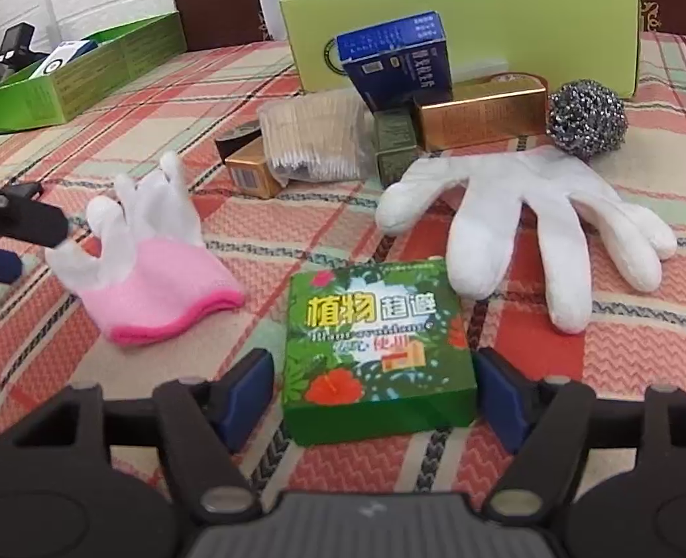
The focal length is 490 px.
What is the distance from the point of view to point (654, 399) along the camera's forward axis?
0.08 m

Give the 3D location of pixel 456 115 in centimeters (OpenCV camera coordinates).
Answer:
(6.6, -9.5, 27.2)

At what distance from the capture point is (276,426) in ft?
0.53

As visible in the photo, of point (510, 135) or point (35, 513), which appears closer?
point (35, 513)

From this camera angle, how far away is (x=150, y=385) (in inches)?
7.22

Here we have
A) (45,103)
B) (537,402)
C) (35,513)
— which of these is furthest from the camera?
(45,103)

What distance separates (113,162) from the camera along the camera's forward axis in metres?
0.38

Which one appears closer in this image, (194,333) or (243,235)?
(194,333)

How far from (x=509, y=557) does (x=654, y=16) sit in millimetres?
591

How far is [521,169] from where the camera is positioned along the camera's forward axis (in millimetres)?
218

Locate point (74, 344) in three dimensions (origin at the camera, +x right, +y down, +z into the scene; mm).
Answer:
(-129, 34, 211)

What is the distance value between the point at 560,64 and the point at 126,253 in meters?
0.31

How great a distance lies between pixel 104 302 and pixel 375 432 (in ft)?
0.46

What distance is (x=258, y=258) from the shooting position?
0.767 feet

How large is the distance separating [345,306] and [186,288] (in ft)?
0.29

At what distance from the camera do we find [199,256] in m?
0.22

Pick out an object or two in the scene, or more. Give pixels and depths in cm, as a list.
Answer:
- green box (373,349): 13.7 cm

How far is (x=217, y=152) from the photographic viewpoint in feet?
1.16
